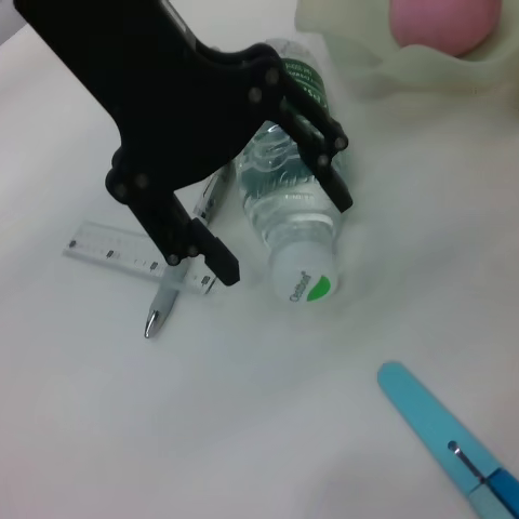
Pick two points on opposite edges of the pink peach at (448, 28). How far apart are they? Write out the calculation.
Physical size: about 6.2 cm
Edge pixels: (389, 28), (495, 28)
Apparent size = 495 - 389 = 106 px
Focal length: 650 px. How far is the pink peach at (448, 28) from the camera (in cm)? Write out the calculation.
Depth = focal length * physical size / apparent size = 650 * 6.2 / 106 = 38.0 cm
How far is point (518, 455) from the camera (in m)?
0.262
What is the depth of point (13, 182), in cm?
56.4
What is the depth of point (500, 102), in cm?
37.2
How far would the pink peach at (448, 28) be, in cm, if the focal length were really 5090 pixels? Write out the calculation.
Depth = focal length * physical size / apparent size = 5090 * 6.2 / 106 = 297.7 cm
